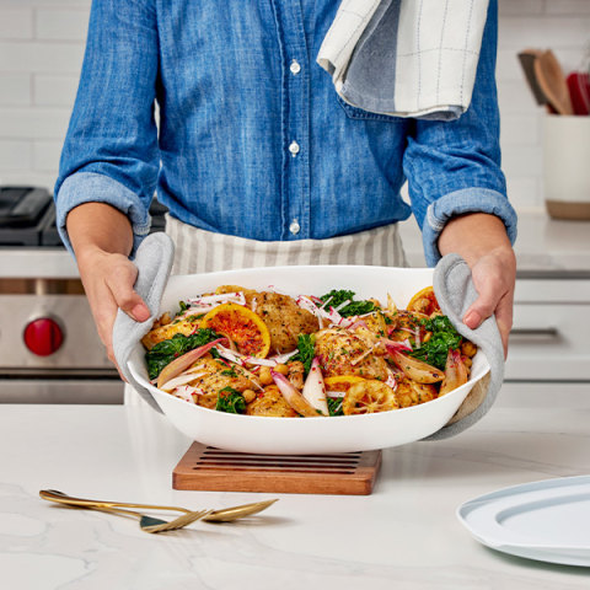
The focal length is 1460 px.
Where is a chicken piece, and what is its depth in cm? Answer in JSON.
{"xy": [278, 316], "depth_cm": 146.7}
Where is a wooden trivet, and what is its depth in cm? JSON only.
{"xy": [275, 472], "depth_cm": 139.0}
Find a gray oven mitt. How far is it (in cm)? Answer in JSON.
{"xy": [483, 336], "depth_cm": 143.6}
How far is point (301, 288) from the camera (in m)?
1.594
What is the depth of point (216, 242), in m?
1.936
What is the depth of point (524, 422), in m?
1.655
